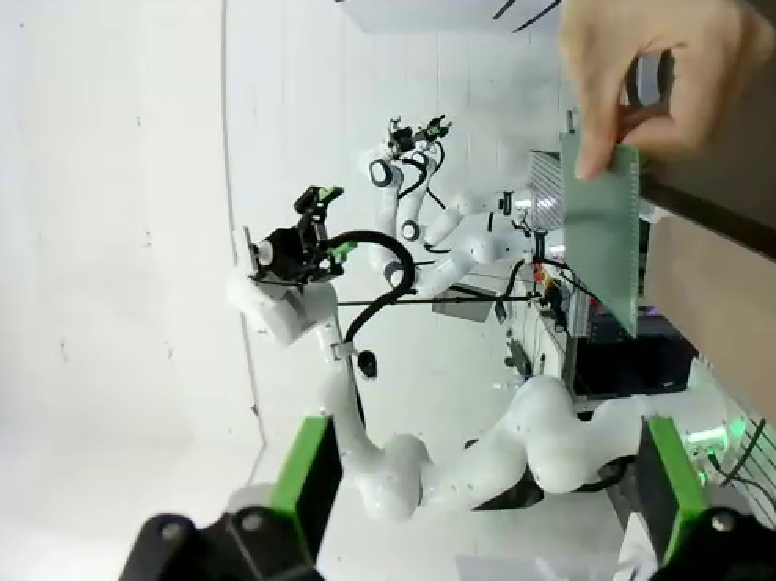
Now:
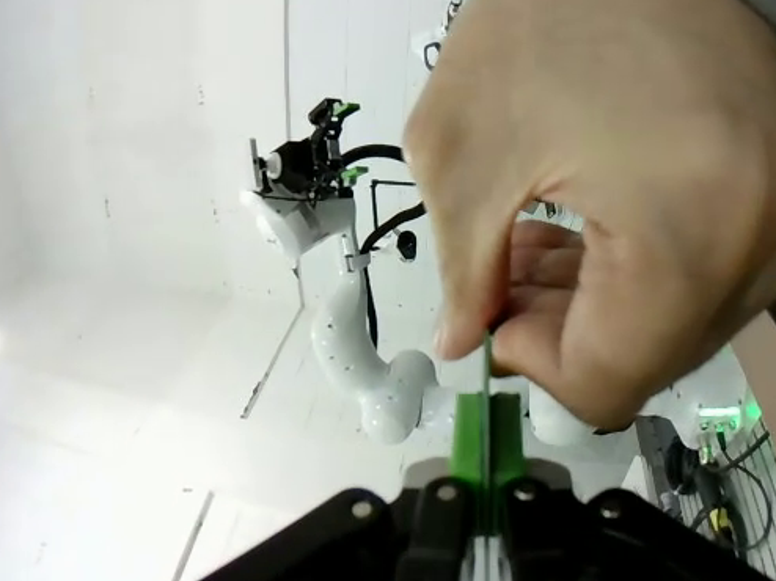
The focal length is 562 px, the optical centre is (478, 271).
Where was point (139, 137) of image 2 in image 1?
[89, 280]
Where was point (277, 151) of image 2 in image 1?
[267, 239]
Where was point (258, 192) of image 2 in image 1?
[253, 277]
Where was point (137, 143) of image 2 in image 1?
[87, 286]
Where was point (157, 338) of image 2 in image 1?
[123, 483]
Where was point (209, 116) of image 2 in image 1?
[157, 257]
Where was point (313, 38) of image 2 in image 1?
[253, 173]
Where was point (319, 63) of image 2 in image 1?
[261, 198]
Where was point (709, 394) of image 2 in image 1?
[693, 422]
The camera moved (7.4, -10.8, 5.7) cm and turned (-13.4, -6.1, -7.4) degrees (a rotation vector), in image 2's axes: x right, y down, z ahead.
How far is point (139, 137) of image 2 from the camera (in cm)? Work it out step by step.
Match in image 1: (89, 280)
Lens distortion: too large to triangulate
Depth ≈ 328.2 cm
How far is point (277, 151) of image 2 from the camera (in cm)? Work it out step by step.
Match in image 1: (267, 239)
Lens distortion: too large to triangulate
Depth ≈ 77.2 cm
